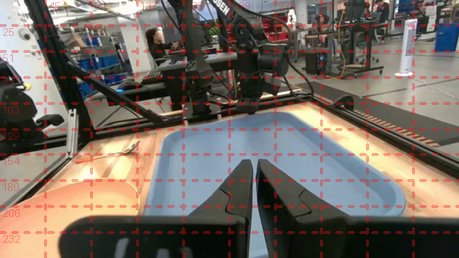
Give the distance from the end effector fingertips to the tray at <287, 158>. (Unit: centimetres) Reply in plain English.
Approximately 34.3 centimetres.
